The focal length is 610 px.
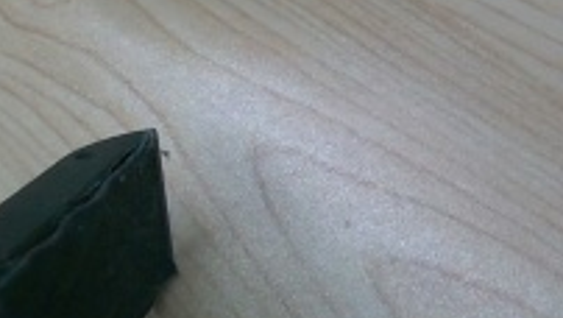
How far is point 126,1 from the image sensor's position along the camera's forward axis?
127 millimetres

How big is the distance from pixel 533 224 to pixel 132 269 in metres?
0.060

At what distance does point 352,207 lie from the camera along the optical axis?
102mm

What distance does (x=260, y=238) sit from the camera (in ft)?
0.336

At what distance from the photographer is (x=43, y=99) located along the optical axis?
12.1cm

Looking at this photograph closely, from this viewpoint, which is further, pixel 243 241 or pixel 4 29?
pixel 4 29

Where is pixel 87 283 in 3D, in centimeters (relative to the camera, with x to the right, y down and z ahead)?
(-2.0, 1.3, 7.1)

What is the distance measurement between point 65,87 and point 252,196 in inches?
1.69

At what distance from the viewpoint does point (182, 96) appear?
116 millimetres

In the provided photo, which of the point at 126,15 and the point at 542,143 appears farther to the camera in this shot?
the point at 126,15

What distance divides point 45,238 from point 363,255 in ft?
0.161

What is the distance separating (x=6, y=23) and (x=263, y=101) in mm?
55

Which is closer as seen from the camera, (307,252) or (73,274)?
(73,274)

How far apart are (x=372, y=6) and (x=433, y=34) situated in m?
0.014

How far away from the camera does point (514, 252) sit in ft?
0.306

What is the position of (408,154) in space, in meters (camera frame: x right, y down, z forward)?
(0.022, -0.001, 0.103)

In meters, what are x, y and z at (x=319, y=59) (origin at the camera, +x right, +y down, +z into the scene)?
(0.007, -0.019, 0.114)

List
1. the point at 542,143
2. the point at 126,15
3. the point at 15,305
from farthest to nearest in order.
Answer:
the point at 126,15, the point at 542,143, the point at 15,305

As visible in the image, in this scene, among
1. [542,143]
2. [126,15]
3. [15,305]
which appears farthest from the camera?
[126,15]

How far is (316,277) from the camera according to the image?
0.098m

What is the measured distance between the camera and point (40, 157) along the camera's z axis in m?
0.116

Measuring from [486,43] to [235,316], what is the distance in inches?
2.57

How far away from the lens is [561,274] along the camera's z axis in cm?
9.1
